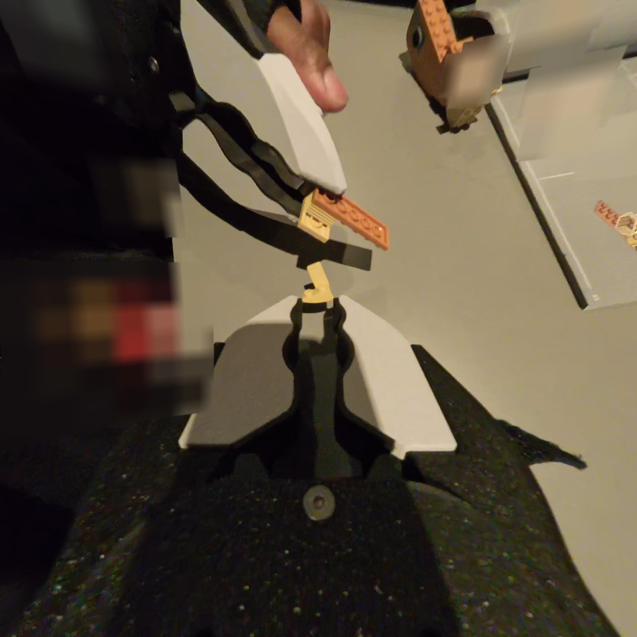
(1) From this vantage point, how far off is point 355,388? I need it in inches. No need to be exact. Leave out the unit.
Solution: 3
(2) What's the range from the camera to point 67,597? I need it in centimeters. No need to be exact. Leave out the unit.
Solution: 4
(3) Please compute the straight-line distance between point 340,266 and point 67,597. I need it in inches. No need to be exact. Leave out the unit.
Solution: 7
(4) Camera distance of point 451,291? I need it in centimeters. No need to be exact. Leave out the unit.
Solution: 17
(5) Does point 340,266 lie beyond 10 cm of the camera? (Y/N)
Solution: Y
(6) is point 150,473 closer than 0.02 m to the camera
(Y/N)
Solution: N
